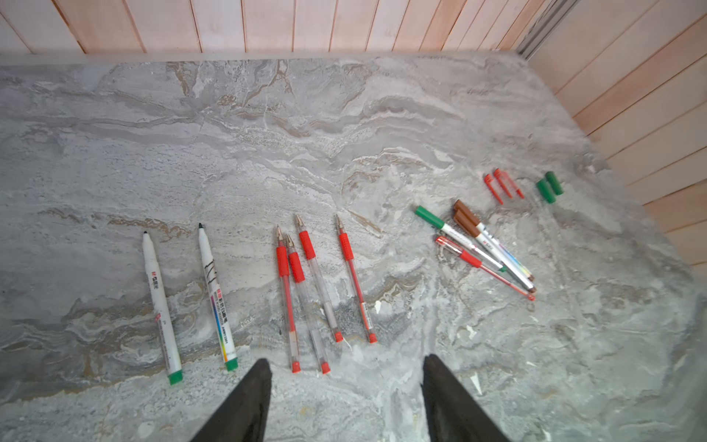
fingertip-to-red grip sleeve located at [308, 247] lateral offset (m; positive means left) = 0.039
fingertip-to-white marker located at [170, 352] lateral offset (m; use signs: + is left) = 0.143
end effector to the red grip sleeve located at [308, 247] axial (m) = 0.173
